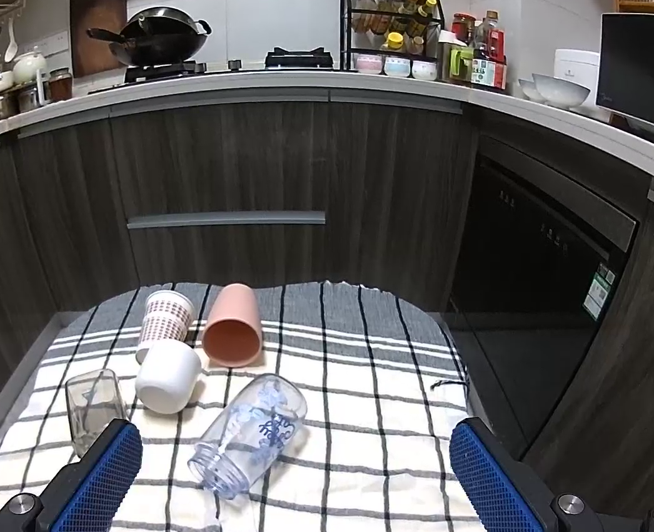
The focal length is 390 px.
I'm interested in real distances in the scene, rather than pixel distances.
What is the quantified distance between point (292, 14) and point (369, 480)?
155.8 centimetres

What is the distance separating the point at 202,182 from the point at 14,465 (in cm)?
87.6

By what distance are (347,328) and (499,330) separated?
1.715 ft

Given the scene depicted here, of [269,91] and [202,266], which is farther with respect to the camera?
[202,266]

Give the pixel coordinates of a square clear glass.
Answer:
[91, 407]

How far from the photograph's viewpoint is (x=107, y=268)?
112.9cm

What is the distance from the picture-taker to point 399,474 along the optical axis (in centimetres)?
34.3

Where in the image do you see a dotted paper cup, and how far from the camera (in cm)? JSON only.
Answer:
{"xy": [163, 322], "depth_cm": 45.9}

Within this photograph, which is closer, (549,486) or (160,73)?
(549,486)

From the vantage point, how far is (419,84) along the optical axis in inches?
36.19

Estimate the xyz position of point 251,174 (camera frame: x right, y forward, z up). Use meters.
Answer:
(-0.204, 1.035, 0.255)

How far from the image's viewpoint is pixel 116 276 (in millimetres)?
1148

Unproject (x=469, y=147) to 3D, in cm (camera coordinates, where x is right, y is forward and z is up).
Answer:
(40.5, 101.0, 34.3)

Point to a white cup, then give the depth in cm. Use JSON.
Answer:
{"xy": [166, 378], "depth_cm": 37.5}

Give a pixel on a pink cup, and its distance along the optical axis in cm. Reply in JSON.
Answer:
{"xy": [232, 335], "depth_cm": 48.6}

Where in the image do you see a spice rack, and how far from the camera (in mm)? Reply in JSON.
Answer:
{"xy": [390, 34], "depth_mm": 1153}

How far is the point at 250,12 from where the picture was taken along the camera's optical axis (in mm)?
1276

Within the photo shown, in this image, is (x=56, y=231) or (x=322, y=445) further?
(x=56, y=231)

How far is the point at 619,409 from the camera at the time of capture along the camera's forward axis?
1.426 feet

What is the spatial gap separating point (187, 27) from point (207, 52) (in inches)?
14.49

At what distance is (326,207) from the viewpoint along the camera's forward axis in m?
1.10

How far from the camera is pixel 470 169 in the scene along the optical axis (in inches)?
40.62
